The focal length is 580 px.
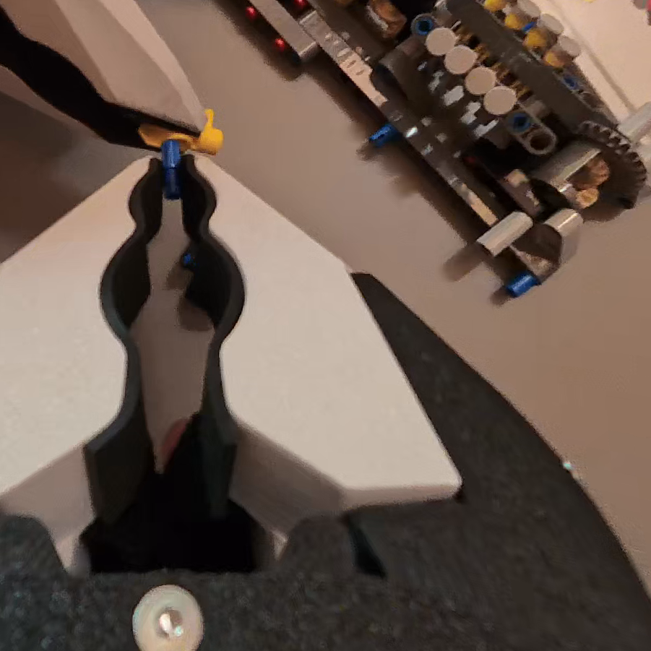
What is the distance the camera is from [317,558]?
0.209 ft

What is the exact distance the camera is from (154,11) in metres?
0.193

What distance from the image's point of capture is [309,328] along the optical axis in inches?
3.48

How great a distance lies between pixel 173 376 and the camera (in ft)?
0.629

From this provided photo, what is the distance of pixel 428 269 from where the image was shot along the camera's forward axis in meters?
0.208

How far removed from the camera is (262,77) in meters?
0.200

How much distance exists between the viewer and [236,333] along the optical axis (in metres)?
0.085

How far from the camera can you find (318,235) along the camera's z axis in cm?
20.2

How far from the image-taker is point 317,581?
59mm
